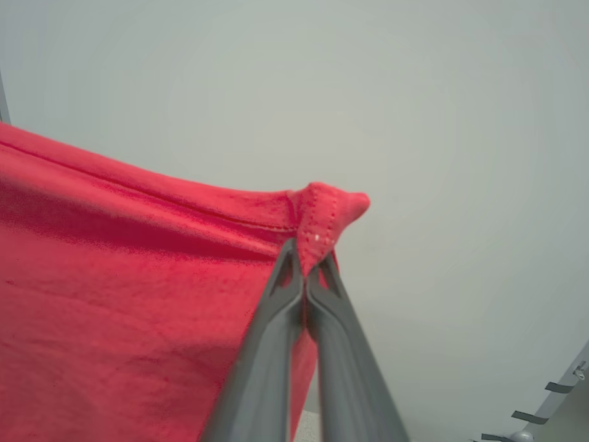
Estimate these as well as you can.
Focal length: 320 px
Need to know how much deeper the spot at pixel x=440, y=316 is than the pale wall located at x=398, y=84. Roughly 4.5 inches
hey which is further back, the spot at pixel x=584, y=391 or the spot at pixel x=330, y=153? The spot at pixel x=584, y=391
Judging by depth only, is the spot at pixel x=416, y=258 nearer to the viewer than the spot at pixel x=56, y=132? Yes
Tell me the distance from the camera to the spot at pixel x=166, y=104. Roughly 21.2 inches
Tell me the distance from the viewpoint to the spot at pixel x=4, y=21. Roughly 22.0 inches
